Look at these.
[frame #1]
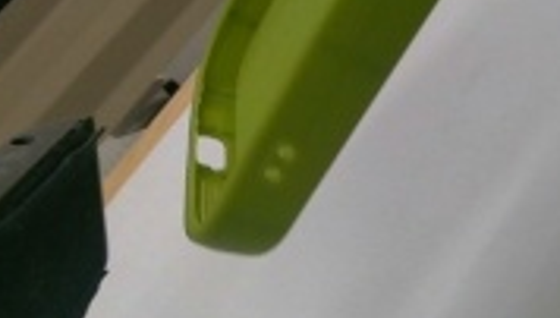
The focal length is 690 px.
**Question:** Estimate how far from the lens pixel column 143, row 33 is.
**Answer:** About 58.2 inches.

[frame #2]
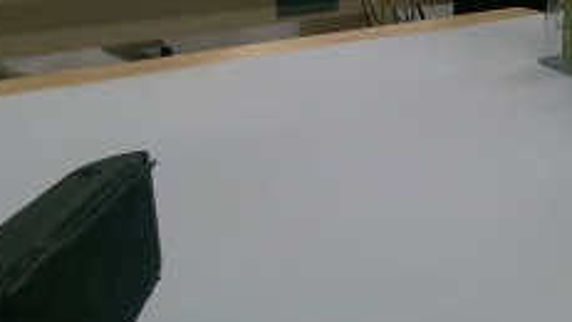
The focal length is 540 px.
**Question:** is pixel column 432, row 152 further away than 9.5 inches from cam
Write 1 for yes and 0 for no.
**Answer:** 1

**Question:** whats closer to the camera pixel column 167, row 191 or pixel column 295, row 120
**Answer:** Pixel column 167, row 191.

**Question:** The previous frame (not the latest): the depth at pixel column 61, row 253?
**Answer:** About 3.4 inches.

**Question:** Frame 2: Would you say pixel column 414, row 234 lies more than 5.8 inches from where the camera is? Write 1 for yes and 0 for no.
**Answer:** 1

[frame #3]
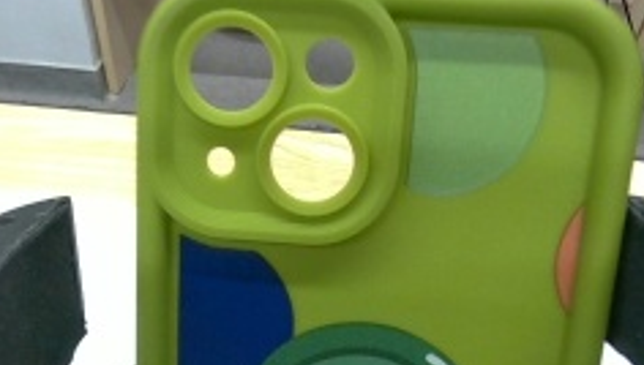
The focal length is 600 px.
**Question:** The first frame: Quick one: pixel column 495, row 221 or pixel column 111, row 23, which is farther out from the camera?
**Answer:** Pixel column 111, row 23.

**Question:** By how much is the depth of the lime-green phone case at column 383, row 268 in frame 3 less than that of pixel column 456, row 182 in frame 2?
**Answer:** 8.3 inches.

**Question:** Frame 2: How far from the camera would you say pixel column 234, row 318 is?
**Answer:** About 8.6 inches.

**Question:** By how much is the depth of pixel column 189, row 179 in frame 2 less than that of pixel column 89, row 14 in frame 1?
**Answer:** 43.5 inches.

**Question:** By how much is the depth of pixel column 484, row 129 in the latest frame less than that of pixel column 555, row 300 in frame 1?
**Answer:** 3.9 inches.

